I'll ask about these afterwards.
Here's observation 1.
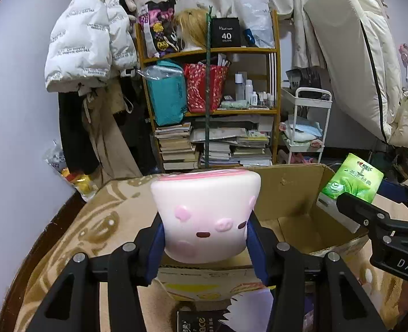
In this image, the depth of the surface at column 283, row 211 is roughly 28.2 centimeters.
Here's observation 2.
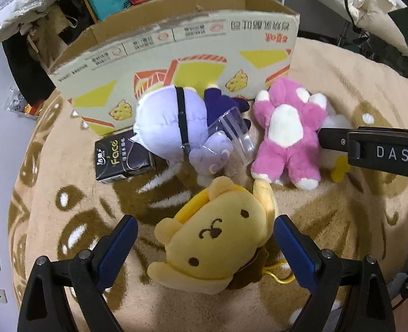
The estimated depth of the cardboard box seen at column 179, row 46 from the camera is 12.1 centimeters.
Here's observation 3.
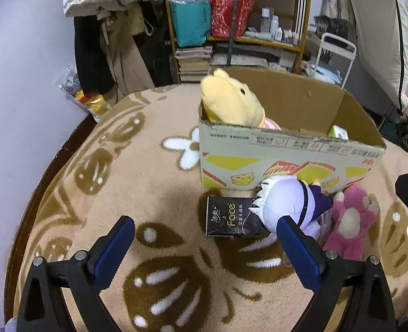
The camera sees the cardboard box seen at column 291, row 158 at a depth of 16.9 centimeters.
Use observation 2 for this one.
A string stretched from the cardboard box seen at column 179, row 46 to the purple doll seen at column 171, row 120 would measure 6.5 centimeters.
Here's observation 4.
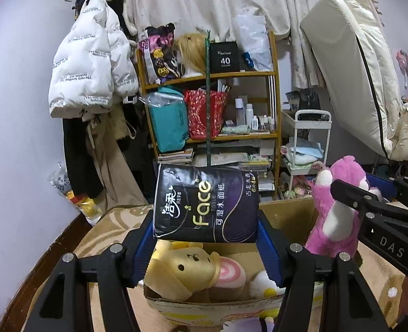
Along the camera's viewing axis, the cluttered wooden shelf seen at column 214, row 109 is 84.2 centimeters out.
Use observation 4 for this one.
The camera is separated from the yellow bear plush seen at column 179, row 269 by 14.5 centimeters.
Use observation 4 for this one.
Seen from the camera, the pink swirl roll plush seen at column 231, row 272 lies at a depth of 20.5 centimeters.
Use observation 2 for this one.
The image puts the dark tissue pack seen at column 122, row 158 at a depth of 16.4 centimeters.
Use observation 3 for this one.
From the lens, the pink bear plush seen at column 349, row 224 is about 16.2 centimeters away.
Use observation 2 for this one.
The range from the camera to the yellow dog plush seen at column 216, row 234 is 10.8 centimeters.
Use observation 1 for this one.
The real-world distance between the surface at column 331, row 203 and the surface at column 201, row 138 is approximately 87.4 centimeters.
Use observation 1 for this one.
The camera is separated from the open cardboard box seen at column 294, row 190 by 26.0 centimeters.
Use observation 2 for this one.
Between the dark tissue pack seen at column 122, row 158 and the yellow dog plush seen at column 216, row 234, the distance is 11.8 centimeters.
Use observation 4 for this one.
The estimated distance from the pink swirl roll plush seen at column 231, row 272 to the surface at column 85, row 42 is 89.2 centimeters.
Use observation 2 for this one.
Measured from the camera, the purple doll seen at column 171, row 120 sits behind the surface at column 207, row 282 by 3.6 centimeters.
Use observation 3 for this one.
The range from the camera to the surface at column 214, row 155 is 18.1 centimeters.
